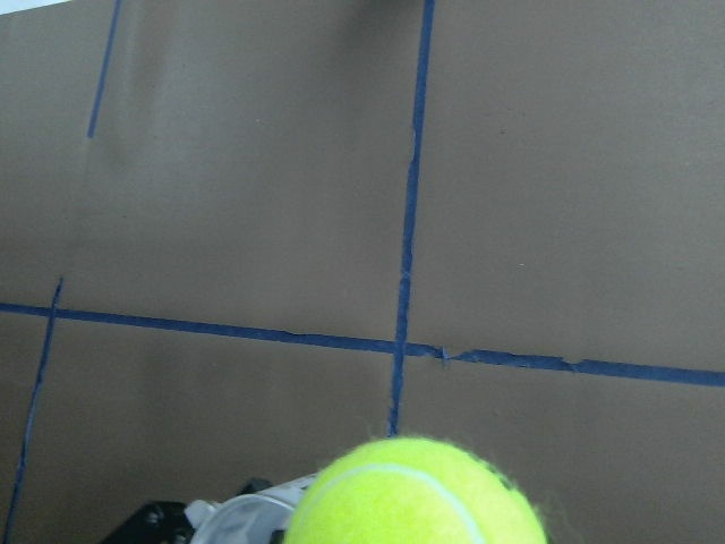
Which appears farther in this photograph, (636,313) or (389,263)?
(389,263)

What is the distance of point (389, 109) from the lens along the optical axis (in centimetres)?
48.3

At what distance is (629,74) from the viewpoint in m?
0.413

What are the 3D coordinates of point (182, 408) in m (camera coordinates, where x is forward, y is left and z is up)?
(0.496, 0.171, -0.131)

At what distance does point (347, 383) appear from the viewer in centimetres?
44.3

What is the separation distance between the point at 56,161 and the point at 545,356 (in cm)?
59.2

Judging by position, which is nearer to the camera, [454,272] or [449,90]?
[454,272]

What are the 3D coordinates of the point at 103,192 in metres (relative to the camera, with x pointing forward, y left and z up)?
(0.591, 0.293, 0.088)

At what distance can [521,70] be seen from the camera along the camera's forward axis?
0.445m

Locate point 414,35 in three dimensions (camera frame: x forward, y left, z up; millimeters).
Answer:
(489, -47, 219)

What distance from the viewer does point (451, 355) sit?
0.417m

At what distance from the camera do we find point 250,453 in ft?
1.513

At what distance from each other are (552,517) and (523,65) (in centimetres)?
35.7

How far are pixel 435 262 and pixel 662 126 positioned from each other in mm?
200

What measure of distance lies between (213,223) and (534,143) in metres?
0.312

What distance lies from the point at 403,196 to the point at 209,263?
20.6cm

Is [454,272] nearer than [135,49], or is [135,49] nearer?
[454,272]

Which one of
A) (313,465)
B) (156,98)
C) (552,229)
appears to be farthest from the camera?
(156,98)

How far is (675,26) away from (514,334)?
10.73 inches

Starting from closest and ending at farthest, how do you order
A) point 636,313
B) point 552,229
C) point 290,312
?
point 636,313, point 552,229, point 290,312

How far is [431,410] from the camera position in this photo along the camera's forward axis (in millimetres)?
414

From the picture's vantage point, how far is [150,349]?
524 millimetres

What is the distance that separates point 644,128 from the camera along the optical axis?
401 mm
